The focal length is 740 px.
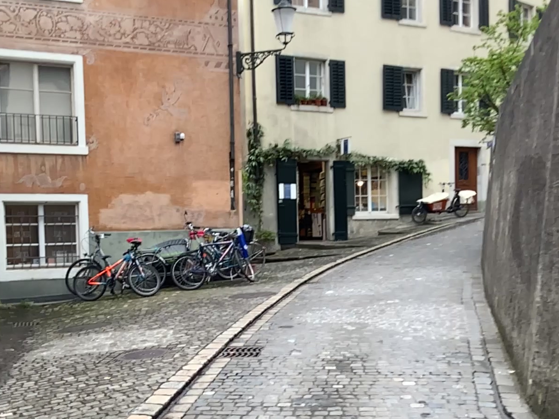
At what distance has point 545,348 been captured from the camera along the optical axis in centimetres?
477

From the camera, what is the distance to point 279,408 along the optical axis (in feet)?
16.0

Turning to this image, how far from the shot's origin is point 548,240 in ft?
16.4

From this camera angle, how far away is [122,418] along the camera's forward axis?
4616 mm

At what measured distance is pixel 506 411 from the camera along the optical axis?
4.72 m
